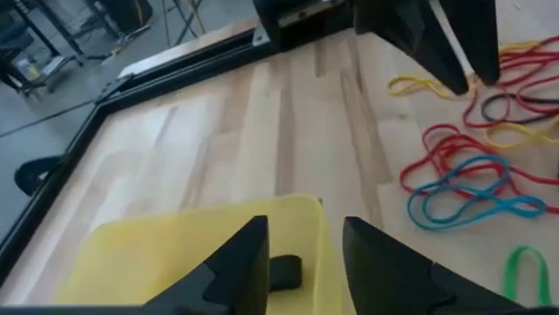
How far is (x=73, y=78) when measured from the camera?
145.55 inches

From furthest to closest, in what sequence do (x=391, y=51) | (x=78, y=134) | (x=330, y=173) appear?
(x=78, y=134)
(x=391, y=51)
(x=330, y=173)

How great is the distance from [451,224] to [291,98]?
0.763ft

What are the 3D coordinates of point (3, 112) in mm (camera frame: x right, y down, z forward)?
(-2943, -475, 3774)

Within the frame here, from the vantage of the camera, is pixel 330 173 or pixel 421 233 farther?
pixel 330 173

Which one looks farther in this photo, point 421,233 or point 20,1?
point 20,1

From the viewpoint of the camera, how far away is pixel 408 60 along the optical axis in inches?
14.92

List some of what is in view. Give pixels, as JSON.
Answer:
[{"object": "black band", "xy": [288, 268]}]

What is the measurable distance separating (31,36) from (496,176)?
15.228ft

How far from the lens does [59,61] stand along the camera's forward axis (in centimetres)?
382.5

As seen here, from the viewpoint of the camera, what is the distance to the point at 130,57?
3.45 meters

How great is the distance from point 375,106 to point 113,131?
1.276 feet

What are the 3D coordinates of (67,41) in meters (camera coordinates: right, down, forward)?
(-2.339, -1.273, 3.936)

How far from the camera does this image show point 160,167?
41.9 centimetres

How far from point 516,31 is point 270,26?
10.68 inches

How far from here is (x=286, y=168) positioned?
334mm

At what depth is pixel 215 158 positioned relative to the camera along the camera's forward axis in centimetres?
39.0

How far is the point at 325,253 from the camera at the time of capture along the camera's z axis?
0.19m
